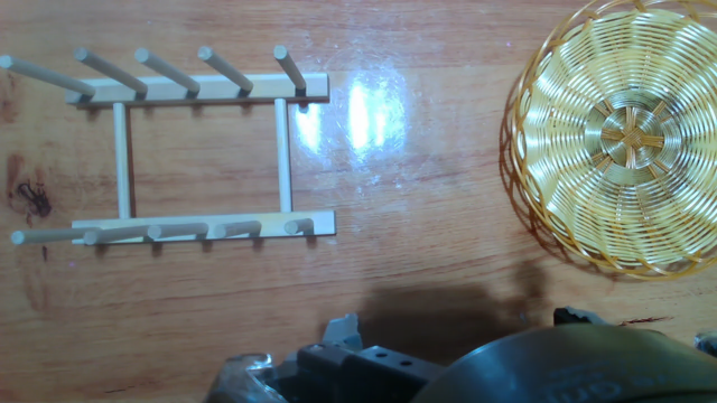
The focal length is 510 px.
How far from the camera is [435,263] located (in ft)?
1.40

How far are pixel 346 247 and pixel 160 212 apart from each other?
15.8 centimetres

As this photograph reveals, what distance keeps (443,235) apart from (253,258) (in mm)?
160

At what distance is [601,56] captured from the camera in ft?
1.32

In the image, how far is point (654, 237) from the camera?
1.318 ft

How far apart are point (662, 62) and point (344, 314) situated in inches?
12.87

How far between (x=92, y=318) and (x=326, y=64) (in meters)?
0.29

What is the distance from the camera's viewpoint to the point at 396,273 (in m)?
0.43

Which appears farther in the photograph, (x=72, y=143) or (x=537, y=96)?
(x=72, y=143)

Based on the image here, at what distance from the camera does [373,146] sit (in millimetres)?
423

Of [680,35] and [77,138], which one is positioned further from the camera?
[77,138]

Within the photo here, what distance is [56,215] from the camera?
426 mm

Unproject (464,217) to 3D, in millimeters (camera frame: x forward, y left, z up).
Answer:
(425, -82, -11)

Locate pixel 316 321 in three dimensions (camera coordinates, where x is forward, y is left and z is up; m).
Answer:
(0.428, 0.042, -0.099)

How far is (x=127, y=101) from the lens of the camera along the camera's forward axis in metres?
0.41

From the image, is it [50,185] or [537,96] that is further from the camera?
[50,185]

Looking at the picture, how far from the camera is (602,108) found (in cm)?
40.9

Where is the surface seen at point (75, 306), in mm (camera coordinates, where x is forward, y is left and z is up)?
(428, 244, -85)

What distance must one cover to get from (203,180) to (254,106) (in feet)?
0.25

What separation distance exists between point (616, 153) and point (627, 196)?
0.04m

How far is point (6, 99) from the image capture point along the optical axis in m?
0.42
